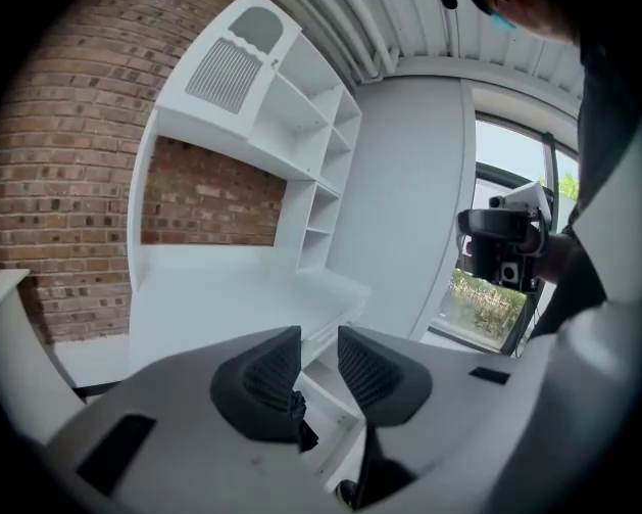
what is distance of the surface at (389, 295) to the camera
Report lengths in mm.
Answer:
1109 mm
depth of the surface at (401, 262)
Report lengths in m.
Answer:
1.056 m
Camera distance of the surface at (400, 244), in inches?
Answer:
41.4 in
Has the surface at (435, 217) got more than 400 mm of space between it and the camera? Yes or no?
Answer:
yes
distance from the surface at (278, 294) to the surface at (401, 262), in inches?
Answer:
35.7 in
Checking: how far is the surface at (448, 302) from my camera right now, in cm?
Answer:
122.5 cm
